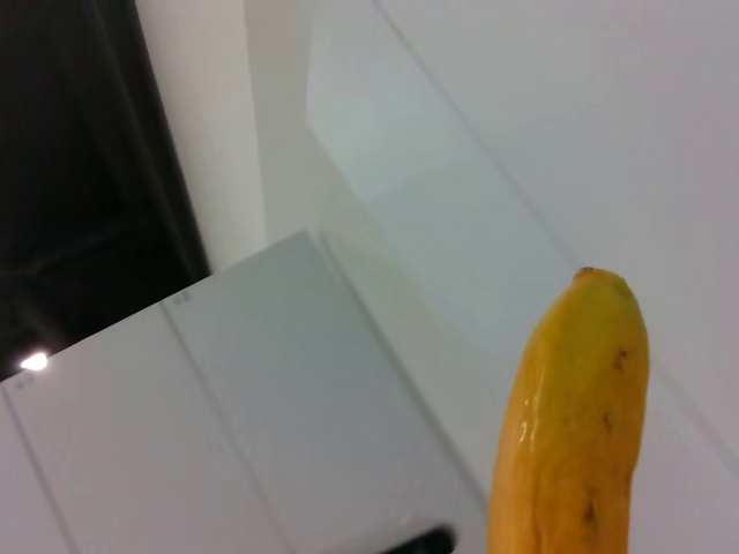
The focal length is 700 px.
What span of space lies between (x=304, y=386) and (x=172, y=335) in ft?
0.768

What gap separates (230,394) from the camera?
1.128 m

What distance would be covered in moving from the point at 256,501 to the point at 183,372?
0.779 ft

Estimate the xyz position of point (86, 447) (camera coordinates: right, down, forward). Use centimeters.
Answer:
(-45.4, 26.2, 109.9)

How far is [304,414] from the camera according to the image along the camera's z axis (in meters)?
1.121

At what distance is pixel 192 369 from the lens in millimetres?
1140

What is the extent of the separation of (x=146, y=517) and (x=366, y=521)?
336 mm

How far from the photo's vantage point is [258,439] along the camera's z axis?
1109 mm

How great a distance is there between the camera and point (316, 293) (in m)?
1.181

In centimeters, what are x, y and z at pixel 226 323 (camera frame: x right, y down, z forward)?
(-25.0, 7.4, 116.2)

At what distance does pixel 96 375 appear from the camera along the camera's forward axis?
1.131m

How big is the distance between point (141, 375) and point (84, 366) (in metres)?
0.092

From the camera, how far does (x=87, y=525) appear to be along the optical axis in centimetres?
106.8

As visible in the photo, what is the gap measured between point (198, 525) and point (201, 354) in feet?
0.861

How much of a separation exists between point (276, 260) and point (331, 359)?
19.8cm

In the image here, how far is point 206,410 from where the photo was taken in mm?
1120

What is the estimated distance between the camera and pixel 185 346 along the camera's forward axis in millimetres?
1150

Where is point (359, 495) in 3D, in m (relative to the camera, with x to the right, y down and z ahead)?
(-0.027, 0.336, 1.087)
